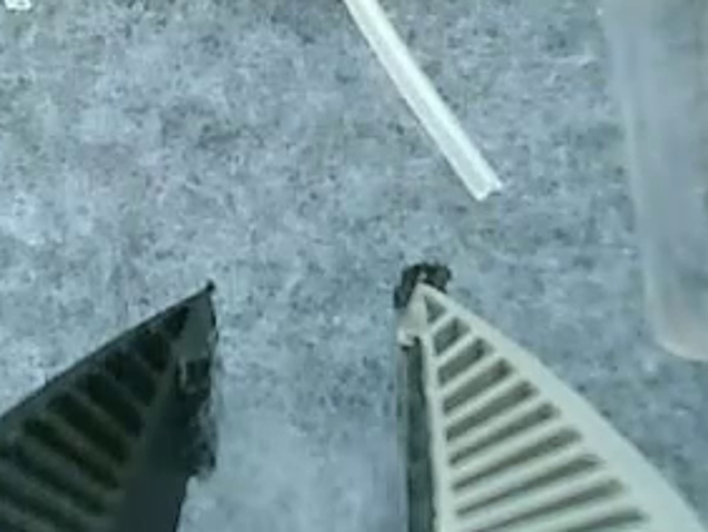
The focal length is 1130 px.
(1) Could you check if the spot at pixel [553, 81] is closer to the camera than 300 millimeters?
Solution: Yes
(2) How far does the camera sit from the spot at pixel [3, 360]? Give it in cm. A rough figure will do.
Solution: 15
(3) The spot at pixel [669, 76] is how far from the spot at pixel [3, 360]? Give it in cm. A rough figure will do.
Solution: 9
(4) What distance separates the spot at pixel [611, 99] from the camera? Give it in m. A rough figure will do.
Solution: 0.13
